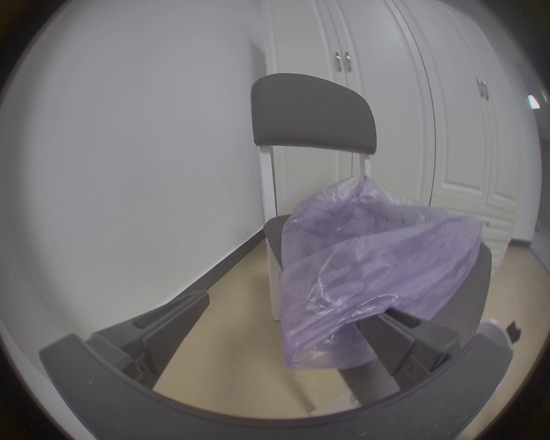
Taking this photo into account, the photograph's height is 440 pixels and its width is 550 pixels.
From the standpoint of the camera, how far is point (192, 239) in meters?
0.60

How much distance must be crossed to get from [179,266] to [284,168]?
0.68m

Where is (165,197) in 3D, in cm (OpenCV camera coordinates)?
(-40.7, -8.7, 47.4)

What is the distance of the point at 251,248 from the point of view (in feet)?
3.37

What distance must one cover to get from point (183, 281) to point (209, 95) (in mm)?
877

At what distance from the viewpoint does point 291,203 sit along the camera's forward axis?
0.81m

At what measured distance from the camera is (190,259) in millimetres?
595

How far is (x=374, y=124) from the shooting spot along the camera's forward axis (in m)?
0.37

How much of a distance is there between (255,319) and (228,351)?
162mm

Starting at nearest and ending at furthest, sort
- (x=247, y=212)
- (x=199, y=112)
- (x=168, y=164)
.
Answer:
(x=168, y=164), (x=199, y=112), (x=247, y=212)

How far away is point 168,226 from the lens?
49.5cm

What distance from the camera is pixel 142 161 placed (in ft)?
1.23

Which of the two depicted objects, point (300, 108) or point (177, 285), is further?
point (177, 285)

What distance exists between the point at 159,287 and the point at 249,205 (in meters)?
0.68

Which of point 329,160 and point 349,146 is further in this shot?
point 329,160

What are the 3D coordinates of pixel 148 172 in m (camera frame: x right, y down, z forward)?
(-0.435, -0.167, 0.401)

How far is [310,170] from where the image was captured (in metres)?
0.70

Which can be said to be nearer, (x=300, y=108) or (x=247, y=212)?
(x=300, y=108)

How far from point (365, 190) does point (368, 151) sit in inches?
10.07

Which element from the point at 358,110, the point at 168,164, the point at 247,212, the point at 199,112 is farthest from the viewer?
the point at 247,212

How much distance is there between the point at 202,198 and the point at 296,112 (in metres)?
0.53

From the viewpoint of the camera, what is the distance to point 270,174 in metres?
0.34

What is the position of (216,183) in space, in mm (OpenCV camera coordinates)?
(-287, -183, 693)
